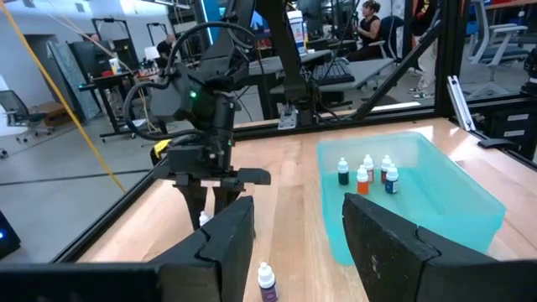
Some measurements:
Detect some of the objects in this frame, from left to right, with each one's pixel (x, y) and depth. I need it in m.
1. office chair: [18, 113]; 4.604 m
2. cardboard box: [57, 116]; 5.022 m
3. standing desk: [291, 236]; 0.386 m
4. black keyboard: [339, 72]; 1.053 m
5. standing desk: [362, 71]; 1.126 m
6. teal plastic bin: [435, 195]; 0.408 m
7. office chair: [492, 48]; 2.971 m

